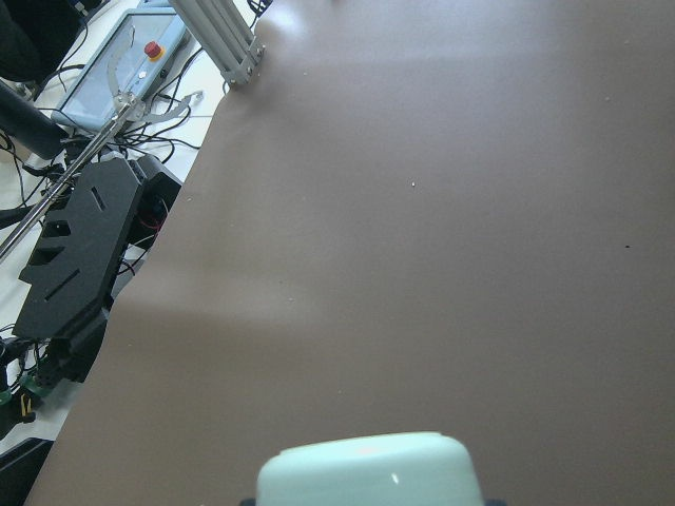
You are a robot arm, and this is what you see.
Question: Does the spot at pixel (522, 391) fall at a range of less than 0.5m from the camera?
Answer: Yes.

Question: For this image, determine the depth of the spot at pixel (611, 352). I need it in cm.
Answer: Approx. 34.7cm.

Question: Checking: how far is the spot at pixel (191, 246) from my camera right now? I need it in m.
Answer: Approx. 0.555m.

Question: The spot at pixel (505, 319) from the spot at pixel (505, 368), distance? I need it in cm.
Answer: Approx. 3.9cm.

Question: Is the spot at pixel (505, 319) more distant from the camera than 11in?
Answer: Yes.

